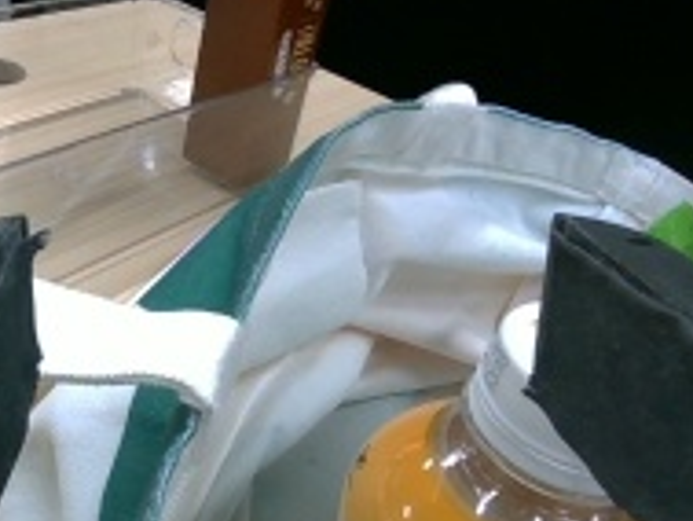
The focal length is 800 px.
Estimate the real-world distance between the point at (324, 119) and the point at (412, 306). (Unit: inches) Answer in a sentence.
The Euclidean distance from the point at (324, 119) to the point at (412, 306) measures 11.2 in.

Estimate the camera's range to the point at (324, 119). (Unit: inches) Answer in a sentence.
Measured from the camera, the point at (324, 119) is 23.6 in away.

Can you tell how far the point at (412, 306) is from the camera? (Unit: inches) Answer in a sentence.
From the look of it, the point at (412, 306) is 13.7 in from the camera.

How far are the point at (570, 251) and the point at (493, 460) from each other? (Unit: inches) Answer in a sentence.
The distance from the point at (570, 251) to the point at (493, 460) is 2.3 in.

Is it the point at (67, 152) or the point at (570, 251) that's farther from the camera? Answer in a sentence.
Seen from the camera, of the point at (67, 152) and the point at (570, 251) the further one is the point at (67, 152).

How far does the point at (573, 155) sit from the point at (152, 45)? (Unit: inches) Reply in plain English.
Straight-line distance, the point at (152, 45) to the point at (573, 155): 13.3 in.

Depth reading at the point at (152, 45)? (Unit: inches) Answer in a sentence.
The point at (152, 45) has a depth from the camera of 22.2 in.

